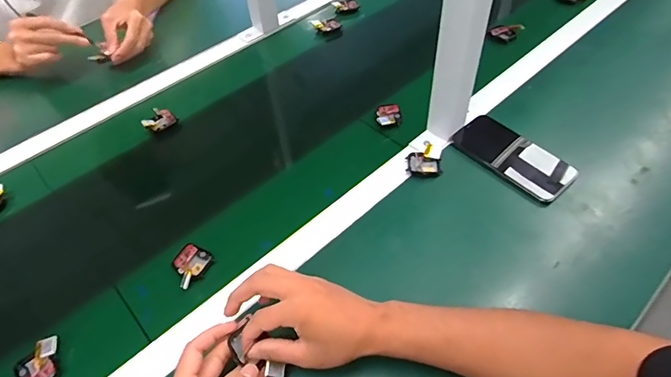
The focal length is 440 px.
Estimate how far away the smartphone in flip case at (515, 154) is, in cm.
60.5
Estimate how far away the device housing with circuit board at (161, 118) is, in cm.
70.1
